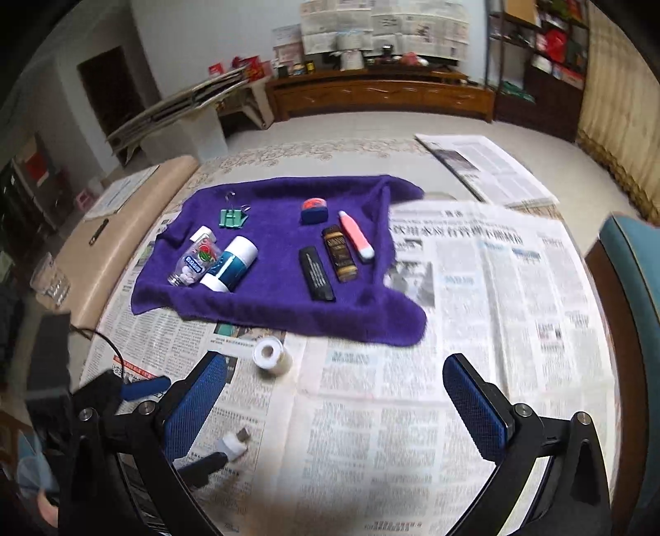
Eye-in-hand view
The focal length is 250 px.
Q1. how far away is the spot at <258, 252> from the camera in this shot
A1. 314 millimeters

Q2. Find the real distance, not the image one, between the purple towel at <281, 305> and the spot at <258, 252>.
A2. 116 millimeters

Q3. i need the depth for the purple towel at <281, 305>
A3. 227 millimeters

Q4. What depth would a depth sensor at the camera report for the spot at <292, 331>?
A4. 247 millimeters

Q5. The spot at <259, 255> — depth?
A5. 311 millimeters

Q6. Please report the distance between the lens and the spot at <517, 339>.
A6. 206 millimeters

